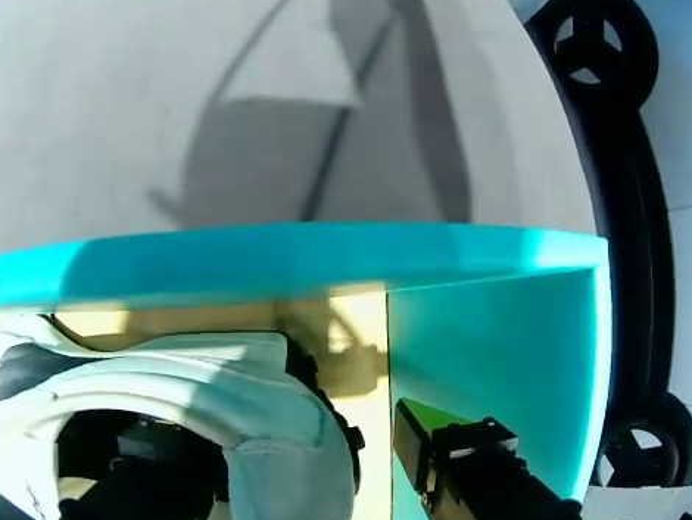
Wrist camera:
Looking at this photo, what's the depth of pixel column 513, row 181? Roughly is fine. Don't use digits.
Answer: twenty-three centimetres
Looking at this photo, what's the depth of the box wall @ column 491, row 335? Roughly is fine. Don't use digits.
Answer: nine centimetres
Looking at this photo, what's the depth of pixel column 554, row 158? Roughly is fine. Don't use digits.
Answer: twenty-six centimetres
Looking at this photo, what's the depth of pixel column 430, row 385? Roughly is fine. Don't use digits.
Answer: thirteen centimetres
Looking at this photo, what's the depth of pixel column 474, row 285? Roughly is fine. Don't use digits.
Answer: ten centimetres
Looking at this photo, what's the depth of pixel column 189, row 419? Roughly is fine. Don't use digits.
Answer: seven centimetres
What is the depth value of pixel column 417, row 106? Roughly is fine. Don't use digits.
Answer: twenty-two centimetres
